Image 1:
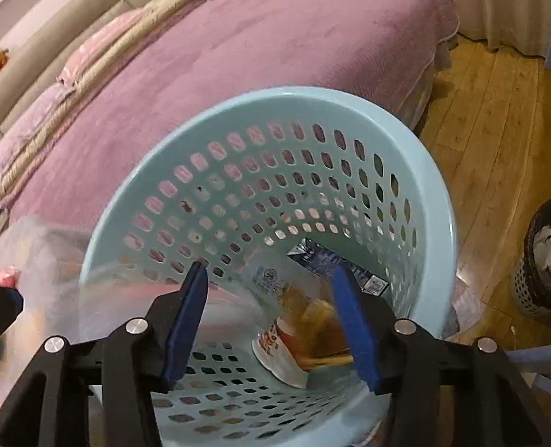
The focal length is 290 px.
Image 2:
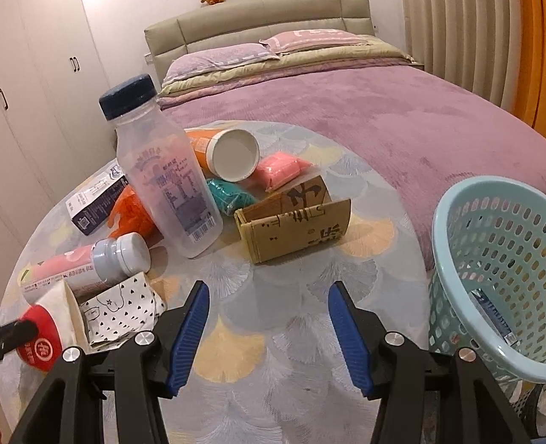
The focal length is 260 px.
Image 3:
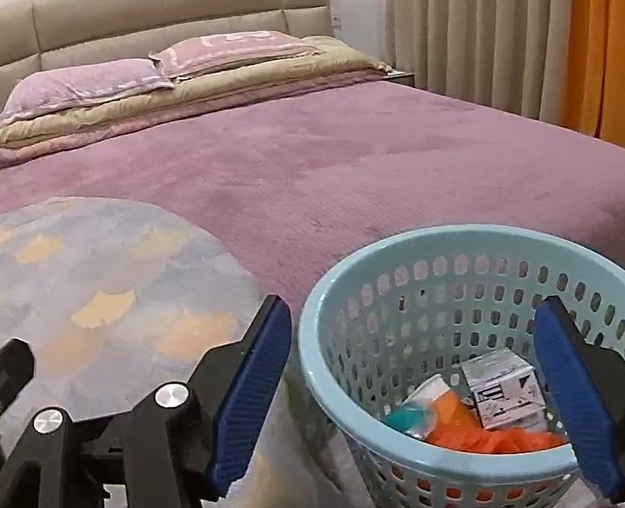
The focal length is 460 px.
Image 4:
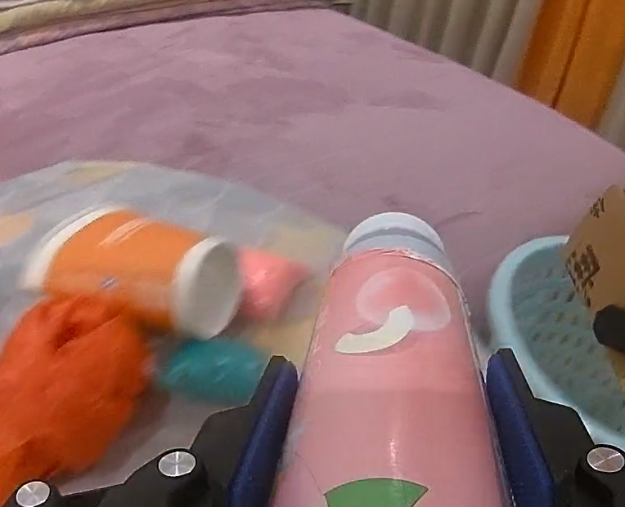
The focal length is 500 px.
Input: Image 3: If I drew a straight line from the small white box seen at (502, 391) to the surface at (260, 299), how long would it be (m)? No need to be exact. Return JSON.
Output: {"value_m": 0.20}
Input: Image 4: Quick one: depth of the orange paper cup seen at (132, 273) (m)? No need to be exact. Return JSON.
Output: {"value_m": 0.24}
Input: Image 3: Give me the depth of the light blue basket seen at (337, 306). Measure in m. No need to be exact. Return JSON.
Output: {"value_m": 0.36}
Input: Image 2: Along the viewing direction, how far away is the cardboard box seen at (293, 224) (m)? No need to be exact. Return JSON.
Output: {"value_m": 0.18}
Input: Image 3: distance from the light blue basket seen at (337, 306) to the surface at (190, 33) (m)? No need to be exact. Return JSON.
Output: {"value_m": 2.07}
